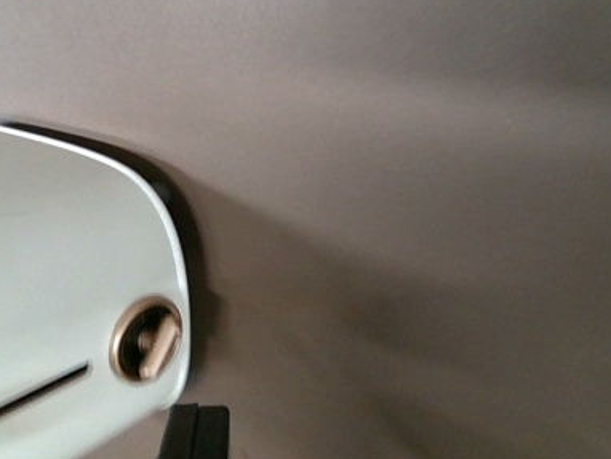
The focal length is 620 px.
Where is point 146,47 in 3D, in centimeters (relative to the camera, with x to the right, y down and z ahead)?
(-7.4, -8.5, 27.7)

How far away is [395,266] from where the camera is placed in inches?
9.13

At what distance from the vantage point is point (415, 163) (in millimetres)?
216

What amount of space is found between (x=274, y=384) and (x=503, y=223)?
0.135m

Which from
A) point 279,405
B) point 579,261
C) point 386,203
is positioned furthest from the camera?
point 279,405

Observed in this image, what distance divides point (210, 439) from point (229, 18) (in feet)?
0.571

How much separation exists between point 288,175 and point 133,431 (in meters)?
0.214

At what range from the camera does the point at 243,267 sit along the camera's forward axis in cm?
27.7

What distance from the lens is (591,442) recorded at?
208mm

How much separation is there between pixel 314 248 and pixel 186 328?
76mm

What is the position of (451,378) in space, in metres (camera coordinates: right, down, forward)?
(0.052, 0.054, 0.231)

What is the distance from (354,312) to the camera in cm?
24.9

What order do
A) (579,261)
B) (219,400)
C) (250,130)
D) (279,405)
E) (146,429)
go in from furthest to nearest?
(146,429) → (219,400) → (279,405) → (250,130) → (579,261)

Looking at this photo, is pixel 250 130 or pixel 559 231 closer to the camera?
pixel 559 231

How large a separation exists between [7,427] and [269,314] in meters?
0.115

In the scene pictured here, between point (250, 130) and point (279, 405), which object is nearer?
point (250, 130)

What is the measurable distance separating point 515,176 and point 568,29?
4.5 centimetres

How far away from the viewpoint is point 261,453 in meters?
0.305

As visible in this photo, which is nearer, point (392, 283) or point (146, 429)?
point (392, 283)

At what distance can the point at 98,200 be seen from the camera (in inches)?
10.06

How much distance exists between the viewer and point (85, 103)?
12.36 inches

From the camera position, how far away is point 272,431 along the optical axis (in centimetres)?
29.6

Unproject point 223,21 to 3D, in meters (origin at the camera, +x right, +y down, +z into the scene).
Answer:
(-0.034, -0.085, 0.248)
